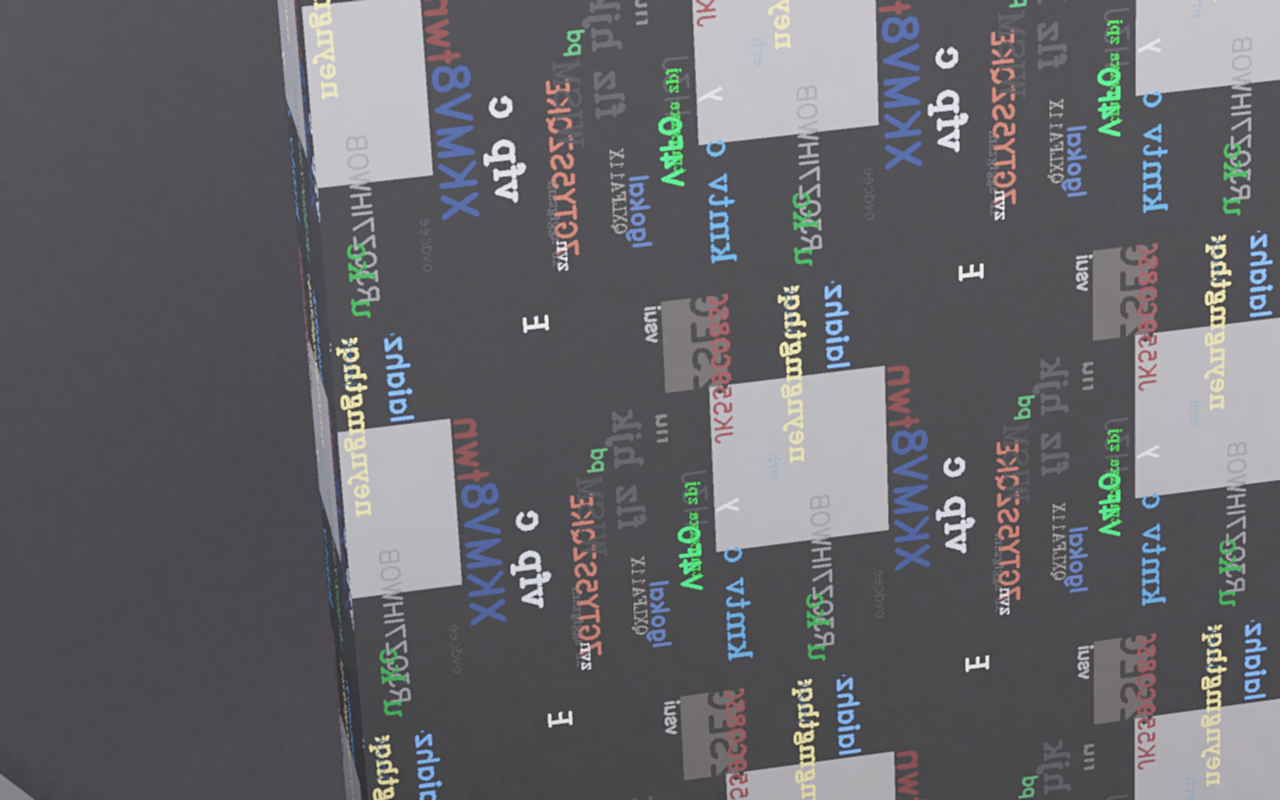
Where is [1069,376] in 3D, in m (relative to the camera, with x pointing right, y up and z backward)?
(0.082, 0.005, -0.814)

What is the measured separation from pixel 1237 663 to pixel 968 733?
5.6 centimetres

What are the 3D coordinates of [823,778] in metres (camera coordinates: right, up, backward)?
(0.036, -0.075, -0.840)

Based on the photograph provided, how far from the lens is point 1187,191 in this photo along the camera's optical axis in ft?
2.64

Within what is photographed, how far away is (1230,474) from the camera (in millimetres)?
830

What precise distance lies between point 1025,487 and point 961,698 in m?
0.05

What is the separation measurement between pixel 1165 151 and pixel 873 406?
0.07 metres

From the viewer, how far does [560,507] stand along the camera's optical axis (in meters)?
0.81

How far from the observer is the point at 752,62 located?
0.78m

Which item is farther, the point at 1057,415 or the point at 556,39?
the point at 1057,415

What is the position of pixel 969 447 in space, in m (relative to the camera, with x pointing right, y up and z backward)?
(0.063, -0.009, -0.816)

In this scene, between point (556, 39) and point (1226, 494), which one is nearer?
point (556, 39)

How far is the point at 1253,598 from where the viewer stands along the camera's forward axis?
33.15 inches

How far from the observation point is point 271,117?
39.18 inches

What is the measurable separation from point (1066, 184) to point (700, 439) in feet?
0.28

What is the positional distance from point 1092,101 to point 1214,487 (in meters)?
0.09

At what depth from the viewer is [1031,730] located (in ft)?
2.77

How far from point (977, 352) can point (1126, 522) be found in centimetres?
5.0

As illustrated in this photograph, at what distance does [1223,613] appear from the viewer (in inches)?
33.15

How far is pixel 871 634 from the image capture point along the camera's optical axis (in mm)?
829
